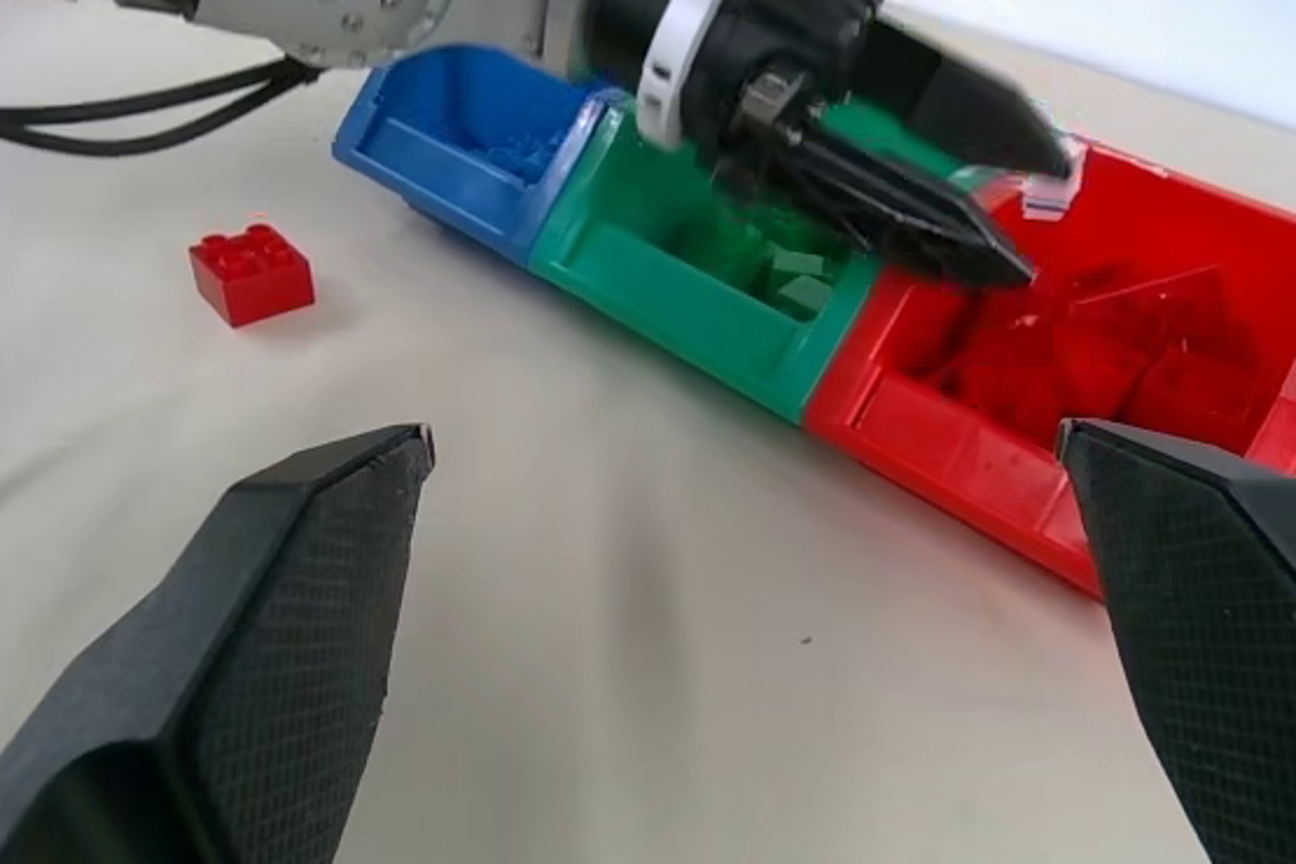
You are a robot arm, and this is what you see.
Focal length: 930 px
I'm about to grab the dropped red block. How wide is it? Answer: My estimate is 40mm.
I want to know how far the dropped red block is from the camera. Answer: Approximately 324mm.
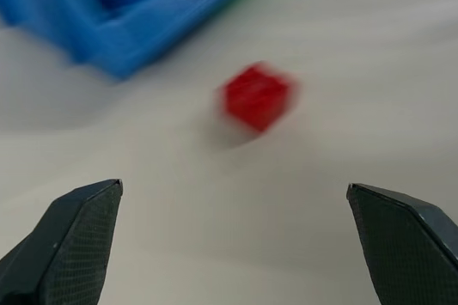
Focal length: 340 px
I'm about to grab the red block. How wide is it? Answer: My estimate is 37mm.
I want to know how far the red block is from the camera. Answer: Approximately 186mm.
